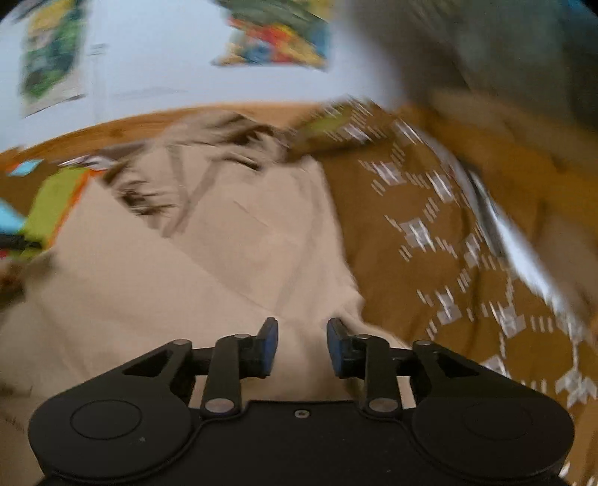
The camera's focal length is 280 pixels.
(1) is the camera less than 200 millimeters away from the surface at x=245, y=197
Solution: No
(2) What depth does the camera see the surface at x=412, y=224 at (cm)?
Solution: The depth is 30.5 centimeters.
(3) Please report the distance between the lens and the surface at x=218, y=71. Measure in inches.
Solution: 19.0 inches or so.
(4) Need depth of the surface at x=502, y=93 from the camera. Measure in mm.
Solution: 284 millimeters, roughly.
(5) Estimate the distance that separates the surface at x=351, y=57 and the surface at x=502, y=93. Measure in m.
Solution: It's about 0.346 meters.
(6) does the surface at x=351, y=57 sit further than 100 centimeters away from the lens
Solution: No
